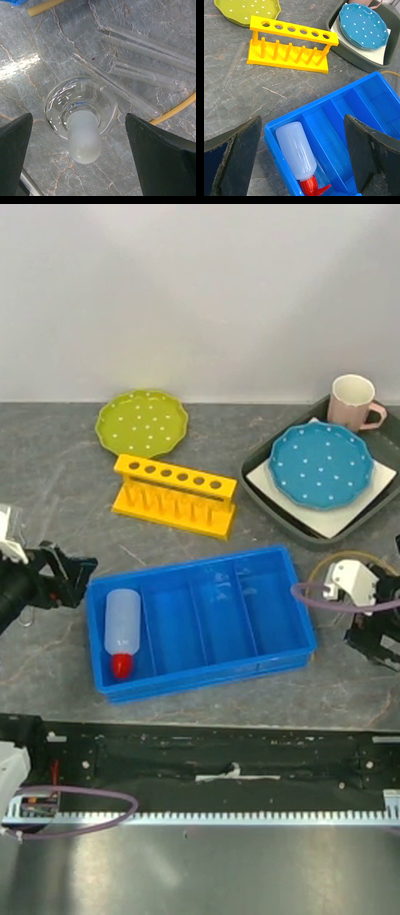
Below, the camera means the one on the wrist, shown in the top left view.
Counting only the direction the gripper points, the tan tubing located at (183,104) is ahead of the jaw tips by 6cm.
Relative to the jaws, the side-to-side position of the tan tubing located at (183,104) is 14cm to the right.
